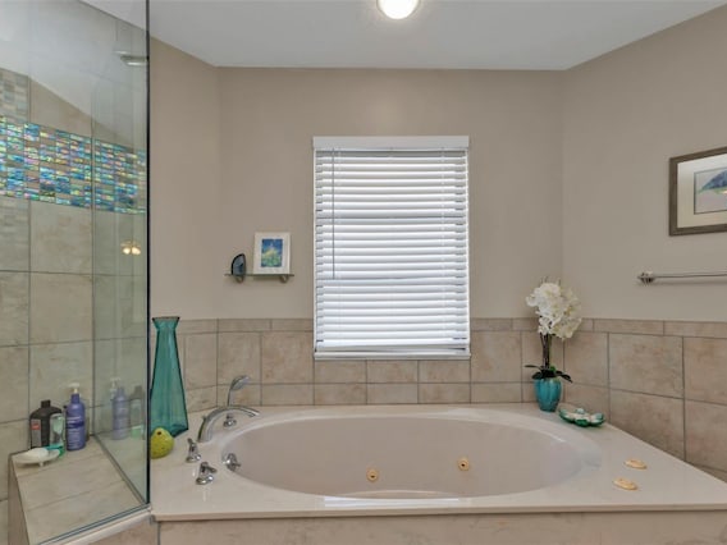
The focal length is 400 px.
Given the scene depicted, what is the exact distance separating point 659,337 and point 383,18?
74.7 inches

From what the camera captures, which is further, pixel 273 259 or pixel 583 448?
pixel 273 259

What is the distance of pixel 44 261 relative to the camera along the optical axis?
1.50m

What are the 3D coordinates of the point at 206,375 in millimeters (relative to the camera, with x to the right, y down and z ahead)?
(-808, 532, 2078)

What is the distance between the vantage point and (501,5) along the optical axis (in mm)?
1681

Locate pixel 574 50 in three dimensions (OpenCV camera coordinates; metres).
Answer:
(1.05, -1.10, 1.99)

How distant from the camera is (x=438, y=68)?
2.16 metres

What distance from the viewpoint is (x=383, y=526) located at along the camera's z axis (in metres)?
1.15

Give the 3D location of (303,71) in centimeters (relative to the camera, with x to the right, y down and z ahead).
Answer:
(-32, -109, 216)

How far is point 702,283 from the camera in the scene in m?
1.71

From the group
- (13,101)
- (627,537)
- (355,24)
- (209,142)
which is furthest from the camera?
(209,142)

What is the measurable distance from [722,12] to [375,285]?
192cm

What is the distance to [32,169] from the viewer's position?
58.3 inches

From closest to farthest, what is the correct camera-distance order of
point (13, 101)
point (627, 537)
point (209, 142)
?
point (627, 537)
point (13, 101)
point (209, 142)

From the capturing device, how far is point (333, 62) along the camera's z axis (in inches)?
82.7

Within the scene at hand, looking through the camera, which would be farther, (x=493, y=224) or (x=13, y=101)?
(x=493, y=224)

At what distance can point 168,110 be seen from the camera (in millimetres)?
2006

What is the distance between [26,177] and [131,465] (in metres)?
1.10

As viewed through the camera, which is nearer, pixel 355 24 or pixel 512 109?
pixel 355 24

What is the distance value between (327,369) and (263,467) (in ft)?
1.81

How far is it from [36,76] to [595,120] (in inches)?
97.7

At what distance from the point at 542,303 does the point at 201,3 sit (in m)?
2.03

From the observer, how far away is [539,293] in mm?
1965
